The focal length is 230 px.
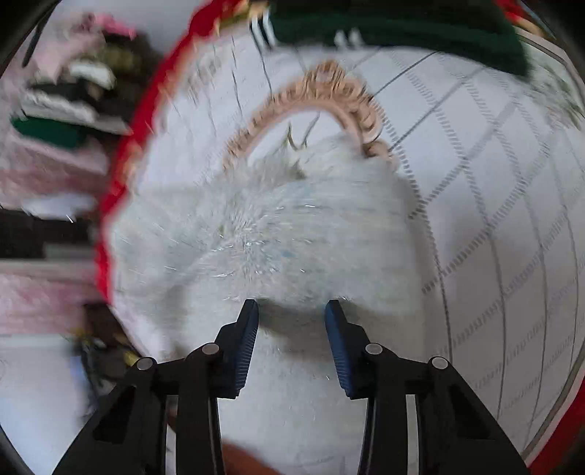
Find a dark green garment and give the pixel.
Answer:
[402, 33]

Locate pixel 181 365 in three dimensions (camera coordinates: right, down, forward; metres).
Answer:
(-0.040, 0.043, 0.068)

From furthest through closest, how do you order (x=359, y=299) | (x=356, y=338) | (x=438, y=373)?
(x=359, y=299), (x=356, y=338), (x=438, y=373)

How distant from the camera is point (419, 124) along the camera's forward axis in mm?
152

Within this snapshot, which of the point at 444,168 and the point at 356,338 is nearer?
the point at 356,338

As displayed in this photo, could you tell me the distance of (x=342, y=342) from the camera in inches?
3.33

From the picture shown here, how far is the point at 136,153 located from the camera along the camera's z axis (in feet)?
1.495

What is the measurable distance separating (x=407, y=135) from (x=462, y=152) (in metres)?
0.053

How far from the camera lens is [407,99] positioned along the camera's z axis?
155 mm

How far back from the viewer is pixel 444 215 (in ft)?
0.481

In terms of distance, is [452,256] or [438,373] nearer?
[438,373]

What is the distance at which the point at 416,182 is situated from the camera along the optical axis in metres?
0.159

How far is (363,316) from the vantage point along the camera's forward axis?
11.7cm

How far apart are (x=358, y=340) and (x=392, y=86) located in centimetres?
22.5

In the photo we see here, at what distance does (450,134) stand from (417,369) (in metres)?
0.186

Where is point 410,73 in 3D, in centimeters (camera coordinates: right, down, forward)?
(11.8, -17.2, 14.6)

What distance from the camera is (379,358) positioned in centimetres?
7.0
